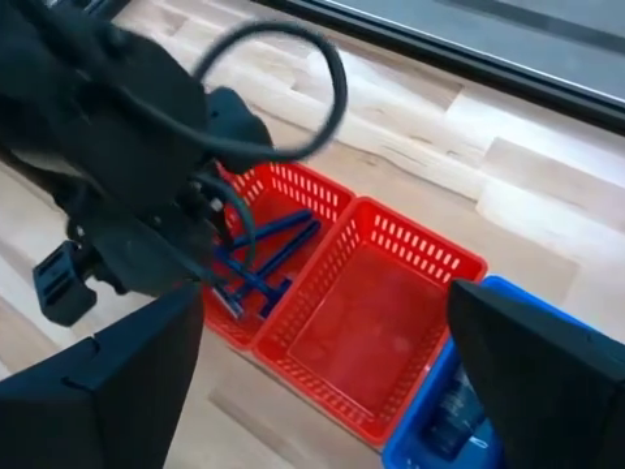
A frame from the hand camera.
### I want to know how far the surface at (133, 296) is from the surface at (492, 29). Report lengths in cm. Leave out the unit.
153.3

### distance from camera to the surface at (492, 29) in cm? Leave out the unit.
146.7

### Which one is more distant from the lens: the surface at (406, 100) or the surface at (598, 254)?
surface at (406, 100)

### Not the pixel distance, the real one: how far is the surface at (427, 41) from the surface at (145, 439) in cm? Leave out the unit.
48.1

